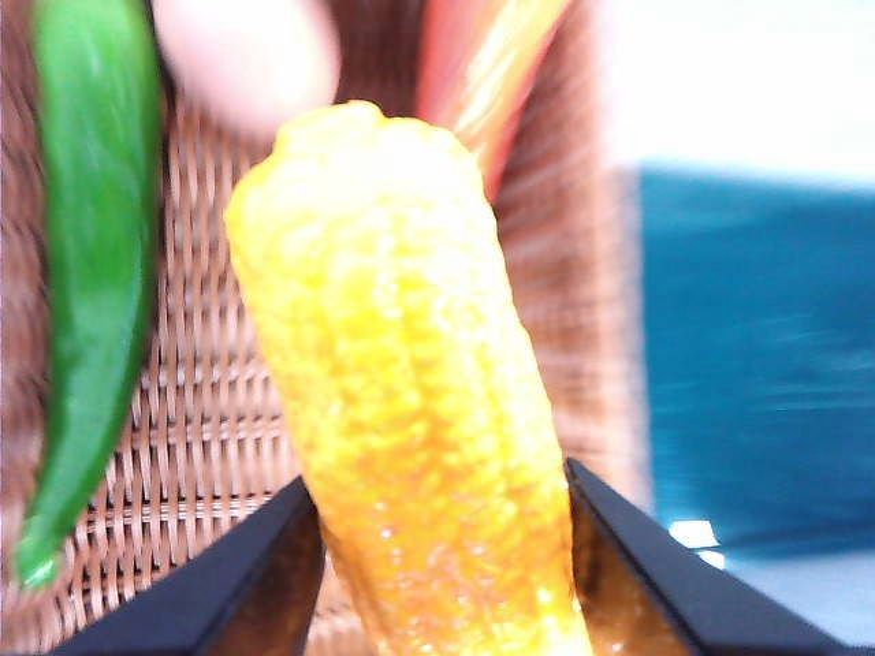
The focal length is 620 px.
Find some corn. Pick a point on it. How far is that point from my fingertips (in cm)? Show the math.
Where the fingertips would meet: pixel (452, 477), depth ~ 12.3 cm
Corn: pixel (369, 263), depth ~ 8.3 cm
Forward = object depth - fingertip depth = 8.3 - 12.3 = -4.0 cm
Right of the fingertips ~ -1.1 cm
Down from the fingertips ~ -3.8 cm
Straight-line distance = sqrt(forward**2 + right**2 + down**2) = sqrt((-4.0)**2 + (-1.1)**2 + (-3.8)**2) = 5.6 cm
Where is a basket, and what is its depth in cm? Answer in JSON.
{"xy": [205, 454], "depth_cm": 20.7}
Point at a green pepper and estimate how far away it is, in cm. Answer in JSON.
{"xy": [99, 74], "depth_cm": 17.1}
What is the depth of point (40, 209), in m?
0.18
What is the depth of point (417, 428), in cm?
8.7
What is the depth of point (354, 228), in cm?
8.3
